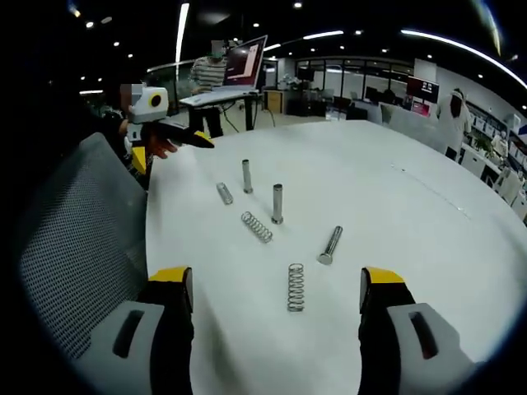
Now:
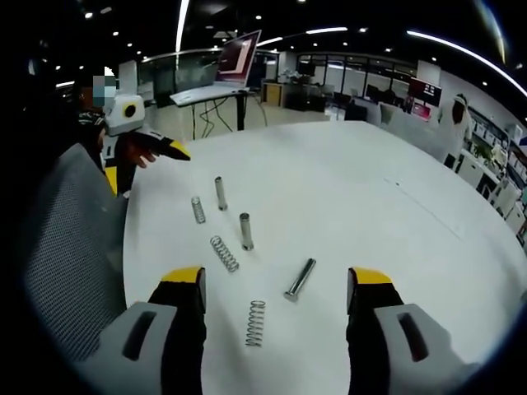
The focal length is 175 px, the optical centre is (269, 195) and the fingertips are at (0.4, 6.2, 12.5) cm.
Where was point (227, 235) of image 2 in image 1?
[257, 212]
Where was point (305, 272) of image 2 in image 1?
[335, 237]
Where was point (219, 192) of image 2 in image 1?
[245, 176]
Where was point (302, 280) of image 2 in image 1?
[334, 242]
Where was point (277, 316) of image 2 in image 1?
[314, 278]
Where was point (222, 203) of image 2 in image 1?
[248, 187]
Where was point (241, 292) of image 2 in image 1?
[277, 258]
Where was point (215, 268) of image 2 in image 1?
[247, 241]
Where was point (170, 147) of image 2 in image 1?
[195, 136]
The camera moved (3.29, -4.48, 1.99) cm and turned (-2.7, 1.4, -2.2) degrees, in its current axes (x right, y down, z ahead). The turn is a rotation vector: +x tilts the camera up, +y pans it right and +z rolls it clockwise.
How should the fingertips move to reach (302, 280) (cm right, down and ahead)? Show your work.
Match in image 1: (334, 242)
Lens distortion: too large to triangulate
Estimated depth ~ 18.2 cm
Right of the camera ~ 3.8 cm
Down from the camera ~ 9.8 cm
From the fingertips = (right, down, depth) - fingertips = (3.8, 9.8, 18.2) - (0.4, 6.2, 12.5) = (3.4, 3.6, 5.7) cm
Between the fingers? no
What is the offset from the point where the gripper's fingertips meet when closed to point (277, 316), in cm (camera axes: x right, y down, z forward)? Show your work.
Match in image 1: (314, 278)
Lens distortion: too large to triangulate
Estimated depth ~ 15.2 cm
Right of the camera ~ 0.7 cm
Down from the camera ~ 12.9 cm
From the fingertips = (right, down, depth) - fingertips = (0.7, 12.9, 15.2) - (0.4, 6.2, 12.5) = (0.3, 6.7, 2.7) cm
Between the fingers? no
